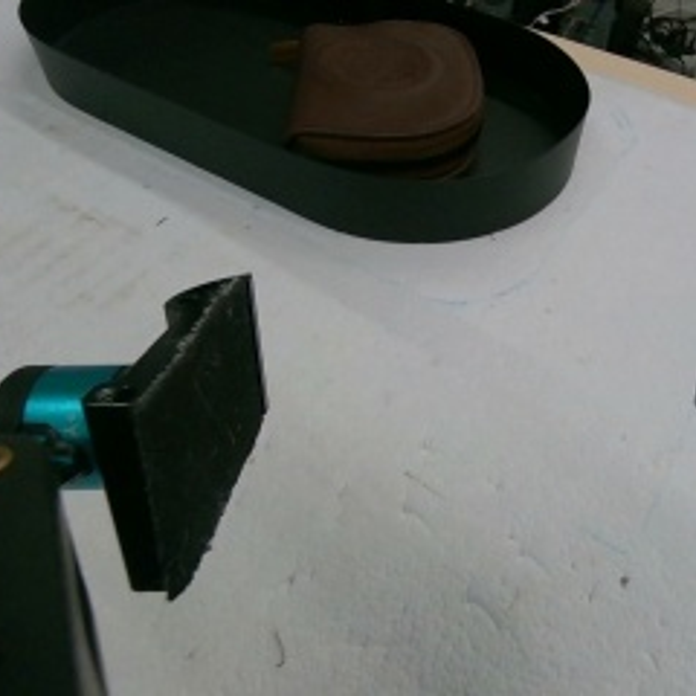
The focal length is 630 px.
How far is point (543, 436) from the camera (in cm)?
18.9
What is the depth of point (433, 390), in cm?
19.9
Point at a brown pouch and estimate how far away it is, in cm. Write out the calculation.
Position in the image: (387, 108)
Edge pixels: (297, 83), (484, 109)
Span in the image = √((484 − 297)² + (109 − 83)²) = 189 px
True span ≈ 8.1 cm
Distance from the camera = focal length × true span / span in the image = 630 × 8.1 / 189 = 27.0 cm
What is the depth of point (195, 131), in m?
0.258
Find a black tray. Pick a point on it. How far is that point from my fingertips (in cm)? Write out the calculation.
Where the fingertips would meet: pixel (480, 396), depth ≈ 11.2 cm
Black tray: pixel (158, 65), depth ≈ 32.9 cm
Ahead = object depth − fingertip depth = 32.9 − 11.2 = 21.7 cm
Right of the fingertips ≈ -15.2 cm
Down from the fingertips ≈ -15.8 cm
Distance = √(ahead² + right² + down²) = √(21.7² + (-15.2)² + (-15.8)²) = 30.8 cm
